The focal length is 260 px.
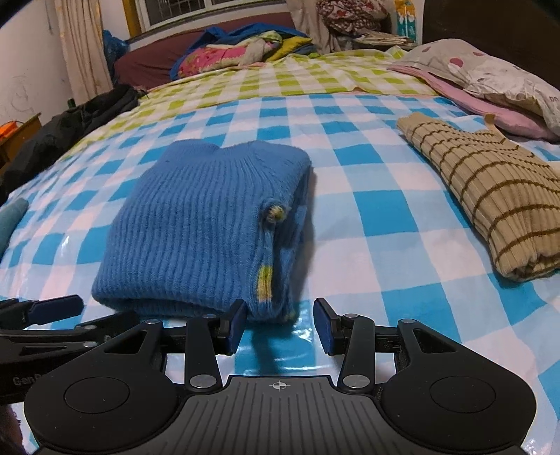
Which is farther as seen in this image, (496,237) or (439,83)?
(439,83)

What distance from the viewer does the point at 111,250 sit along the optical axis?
0.595 feet

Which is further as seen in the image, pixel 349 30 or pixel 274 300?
pixel 349 30

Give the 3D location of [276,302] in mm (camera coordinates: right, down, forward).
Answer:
(-2, 38, 161)

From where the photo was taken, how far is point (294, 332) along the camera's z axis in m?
0.176

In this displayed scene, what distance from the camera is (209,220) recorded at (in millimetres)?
188

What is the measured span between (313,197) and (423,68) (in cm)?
73.7

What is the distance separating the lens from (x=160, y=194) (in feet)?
0.669

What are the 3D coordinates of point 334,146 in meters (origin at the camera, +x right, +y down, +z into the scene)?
(0.075, -0.132, 0.343)

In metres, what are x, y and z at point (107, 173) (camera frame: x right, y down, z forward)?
(-0.330, -0.131, 0.408)

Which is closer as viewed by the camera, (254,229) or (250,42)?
(254,229)

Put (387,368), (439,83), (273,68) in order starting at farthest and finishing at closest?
(273,68) → (439,83) → (387,368)

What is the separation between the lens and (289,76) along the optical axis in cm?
71.1

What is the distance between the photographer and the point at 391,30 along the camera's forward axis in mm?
1389

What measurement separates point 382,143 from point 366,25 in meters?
1.747

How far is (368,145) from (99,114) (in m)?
1.022

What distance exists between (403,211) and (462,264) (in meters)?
0.080

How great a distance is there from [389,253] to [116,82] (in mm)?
2620

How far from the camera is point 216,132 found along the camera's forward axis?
1.453 ft

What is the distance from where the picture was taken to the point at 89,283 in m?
0.227

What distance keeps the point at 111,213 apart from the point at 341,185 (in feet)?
0.986

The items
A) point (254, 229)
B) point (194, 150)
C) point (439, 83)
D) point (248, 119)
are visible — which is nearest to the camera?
point (254, 229)

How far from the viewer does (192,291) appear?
168mm
